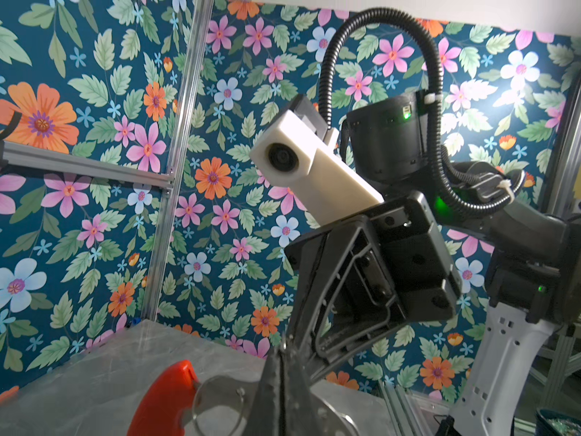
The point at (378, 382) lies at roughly 70.9 cm from the camera.
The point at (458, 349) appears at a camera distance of 67.8 cm.
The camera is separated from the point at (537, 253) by 29.7 cm.
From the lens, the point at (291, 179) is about 15.5 cm away.
